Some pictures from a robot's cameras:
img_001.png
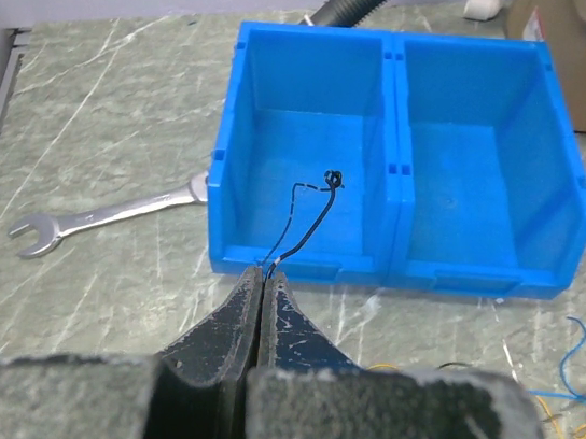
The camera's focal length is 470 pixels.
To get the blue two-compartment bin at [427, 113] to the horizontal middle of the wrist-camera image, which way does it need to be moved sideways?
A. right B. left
B
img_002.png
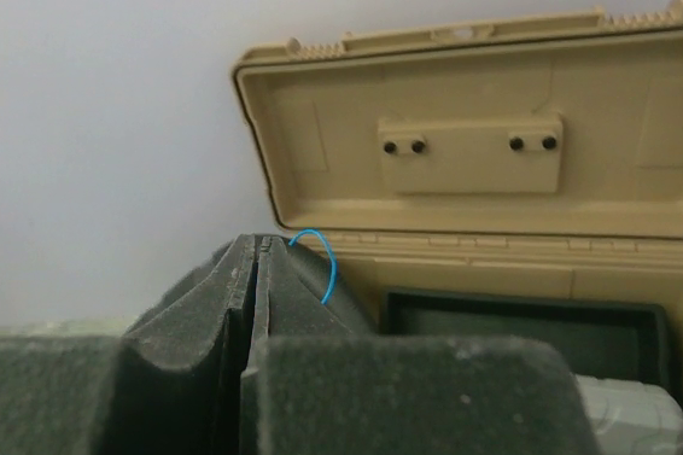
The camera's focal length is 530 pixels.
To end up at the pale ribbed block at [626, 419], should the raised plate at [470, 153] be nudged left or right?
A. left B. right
B
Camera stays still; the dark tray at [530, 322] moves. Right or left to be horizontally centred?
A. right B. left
B
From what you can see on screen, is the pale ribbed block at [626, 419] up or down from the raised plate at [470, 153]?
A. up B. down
B
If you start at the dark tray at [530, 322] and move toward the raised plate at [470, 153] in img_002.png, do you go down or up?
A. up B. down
A
